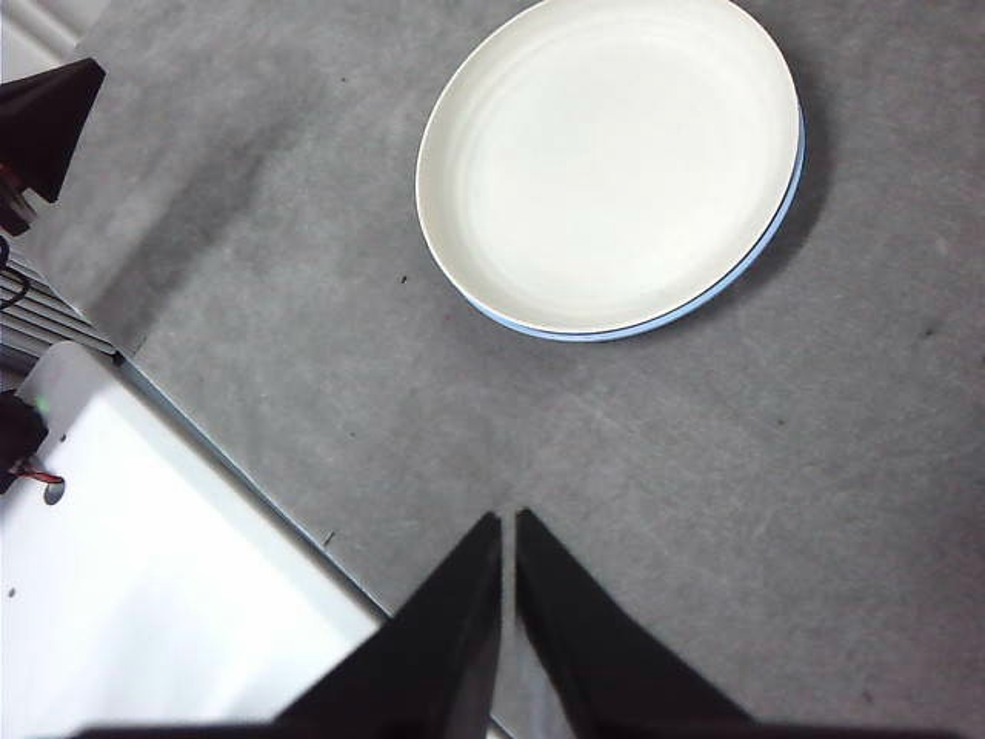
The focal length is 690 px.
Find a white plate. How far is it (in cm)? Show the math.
Position in the image: (608, 162)
Endpoints: (416, 170), (801, 170)
Span in the image = 801 − 416 = 385 px
Real span ≈ 20.6 cm
Distance from the camera = focal length × real span ÷ span in the image = 690 × 20.6 ÷ 385 = 36.9 cm
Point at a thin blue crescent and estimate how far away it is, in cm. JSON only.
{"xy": [784, 211], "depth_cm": 32.1}
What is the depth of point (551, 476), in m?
0.350
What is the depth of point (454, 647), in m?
0.078
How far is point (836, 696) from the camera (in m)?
0.276
